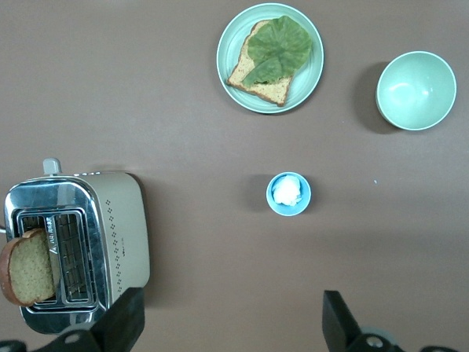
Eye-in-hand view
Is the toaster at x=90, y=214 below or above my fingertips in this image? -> above
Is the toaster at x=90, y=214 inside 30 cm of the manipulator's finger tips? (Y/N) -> N
